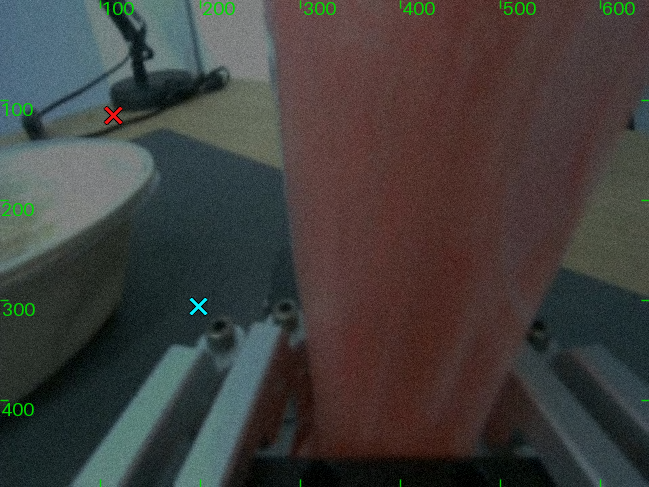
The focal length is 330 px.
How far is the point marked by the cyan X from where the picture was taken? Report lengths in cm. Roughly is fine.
about 20cm
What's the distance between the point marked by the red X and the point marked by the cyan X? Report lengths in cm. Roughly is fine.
about 48cm
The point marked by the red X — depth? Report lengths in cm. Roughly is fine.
about 55cm
